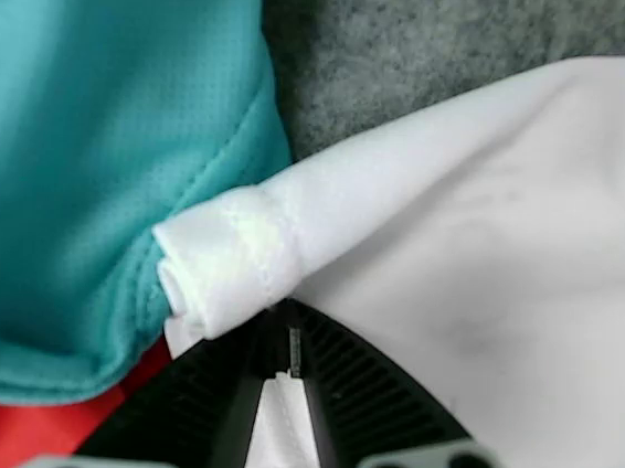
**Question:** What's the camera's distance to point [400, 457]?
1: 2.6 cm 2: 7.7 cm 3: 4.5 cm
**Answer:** 2

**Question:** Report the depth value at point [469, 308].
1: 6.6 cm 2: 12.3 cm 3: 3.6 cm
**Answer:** 2

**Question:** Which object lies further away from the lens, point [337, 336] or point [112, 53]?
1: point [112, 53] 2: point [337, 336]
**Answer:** 2

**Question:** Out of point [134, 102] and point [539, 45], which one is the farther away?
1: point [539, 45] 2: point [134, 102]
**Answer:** 1

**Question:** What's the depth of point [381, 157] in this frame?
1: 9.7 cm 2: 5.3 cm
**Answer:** 1

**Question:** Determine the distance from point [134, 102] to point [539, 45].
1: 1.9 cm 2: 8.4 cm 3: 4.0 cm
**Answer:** 2

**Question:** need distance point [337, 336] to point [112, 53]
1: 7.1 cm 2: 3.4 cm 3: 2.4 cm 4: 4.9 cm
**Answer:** 1

